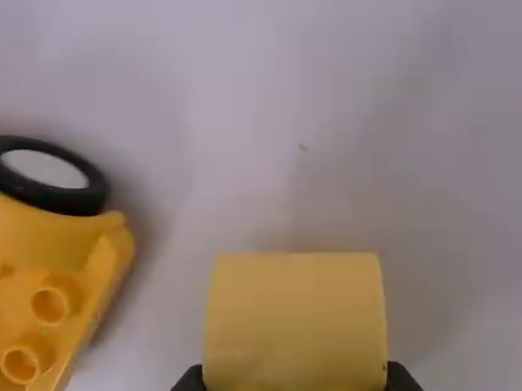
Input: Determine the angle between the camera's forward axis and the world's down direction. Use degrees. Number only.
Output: 16
